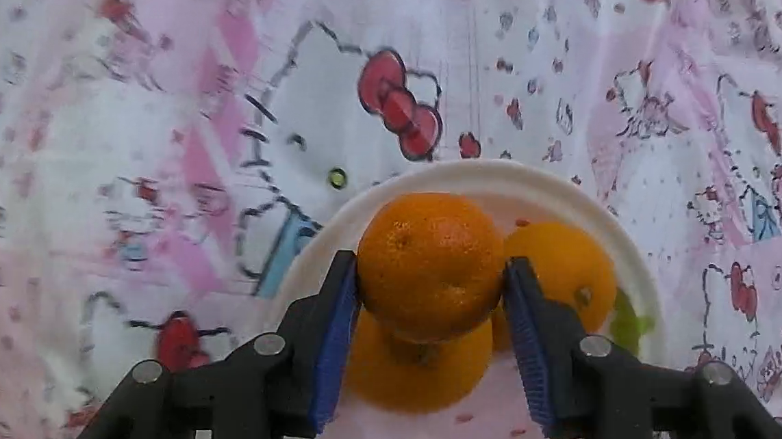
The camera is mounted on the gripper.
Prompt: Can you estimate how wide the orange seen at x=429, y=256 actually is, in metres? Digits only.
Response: 0.040

